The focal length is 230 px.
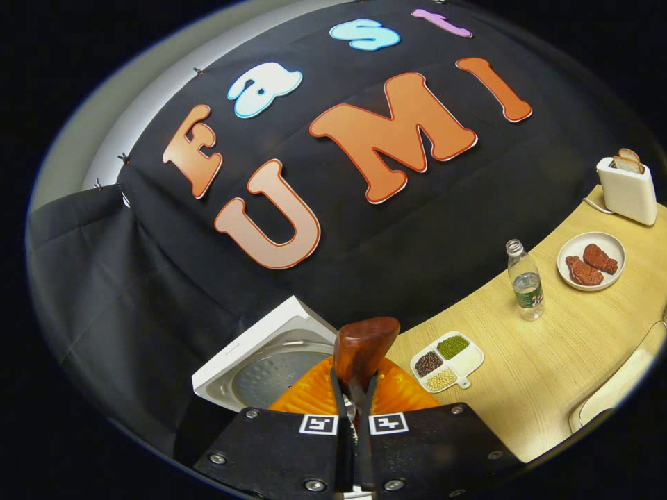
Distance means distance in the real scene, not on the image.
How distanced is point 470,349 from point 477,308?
0.534ft

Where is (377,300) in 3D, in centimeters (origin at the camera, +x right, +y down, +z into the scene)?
(14.0, 18.3, 68.2)

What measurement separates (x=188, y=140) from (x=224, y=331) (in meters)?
0.78

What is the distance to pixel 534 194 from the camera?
0.45 m

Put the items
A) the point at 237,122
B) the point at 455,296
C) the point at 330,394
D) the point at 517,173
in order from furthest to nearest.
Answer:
the point at 455,296 > the point at 237,122 > the point at 517,173 > the point at 330,394

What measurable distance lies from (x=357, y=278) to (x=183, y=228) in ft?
2.19

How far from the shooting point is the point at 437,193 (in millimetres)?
524

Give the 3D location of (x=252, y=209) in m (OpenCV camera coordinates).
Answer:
(-0.242, -0.137, 0.622)

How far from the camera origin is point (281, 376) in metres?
0.22

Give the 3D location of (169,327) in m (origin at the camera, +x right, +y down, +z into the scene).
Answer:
(-0.531, 0.270, 0.521)

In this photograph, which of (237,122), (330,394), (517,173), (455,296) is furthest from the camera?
(455,296)

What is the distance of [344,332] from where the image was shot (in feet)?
0.31

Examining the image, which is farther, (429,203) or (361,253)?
(361,253)

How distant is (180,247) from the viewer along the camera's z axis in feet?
2.35

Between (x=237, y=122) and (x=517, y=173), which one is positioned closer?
(x=517, y=173)

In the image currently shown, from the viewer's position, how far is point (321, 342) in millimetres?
222

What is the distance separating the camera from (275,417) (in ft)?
0.19

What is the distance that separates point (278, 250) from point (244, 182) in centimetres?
25.4

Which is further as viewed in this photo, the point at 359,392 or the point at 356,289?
the point at 356,289

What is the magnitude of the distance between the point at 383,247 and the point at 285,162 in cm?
38.0

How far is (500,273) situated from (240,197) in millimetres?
843

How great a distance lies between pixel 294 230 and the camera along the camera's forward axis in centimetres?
62.7

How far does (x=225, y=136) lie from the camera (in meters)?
0.54
